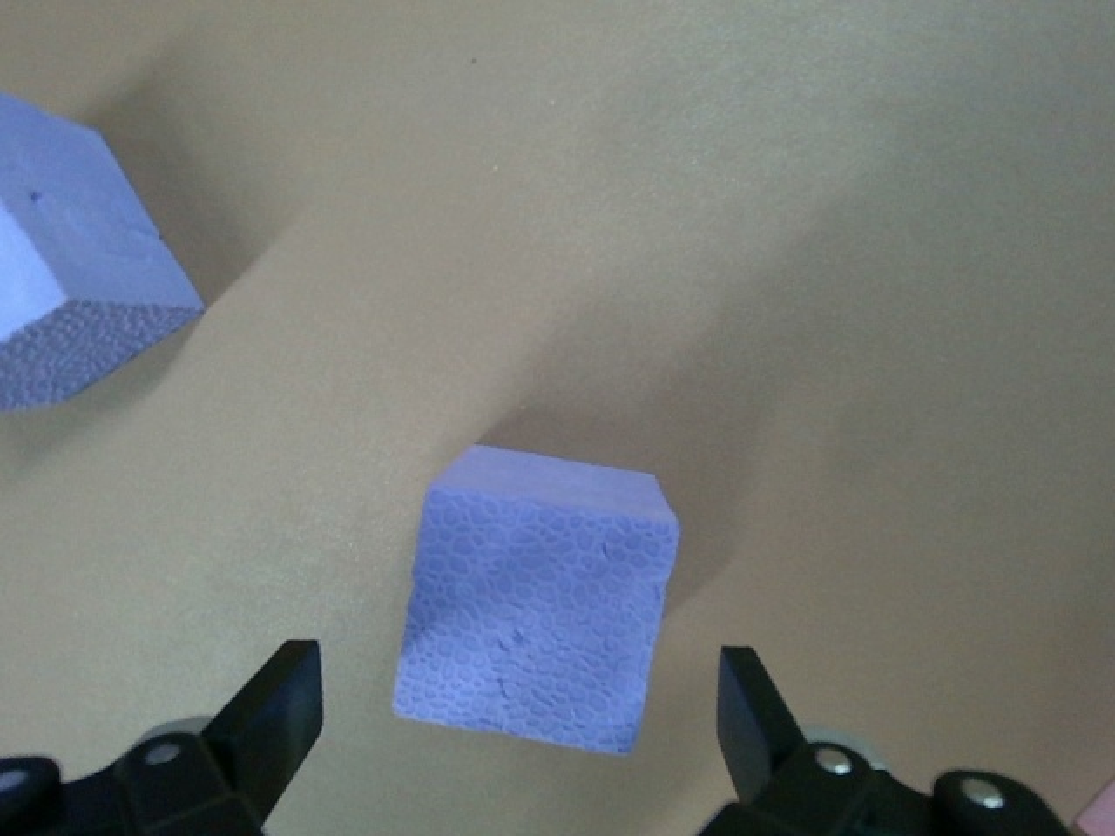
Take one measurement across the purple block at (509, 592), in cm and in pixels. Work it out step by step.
Actual span ~ 5.8 cm
Edge pixels: (412, 575), (661, 620)
Apparent span = sqrt((661 - 412)**2 + (620 - 575)**2) = 253 px
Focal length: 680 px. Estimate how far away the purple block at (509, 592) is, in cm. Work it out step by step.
Depth = focal length * actual span / apparent span = 680 * 5.8 / 253 = 15.6 cm
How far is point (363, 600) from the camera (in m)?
0.220
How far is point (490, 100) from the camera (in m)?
0.200
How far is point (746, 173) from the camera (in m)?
0.200
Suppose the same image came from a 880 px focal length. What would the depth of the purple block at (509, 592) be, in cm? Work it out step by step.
Depth = focal length * actual span / apparent span = 880 * 5.8 / 253 = 20.2 cm
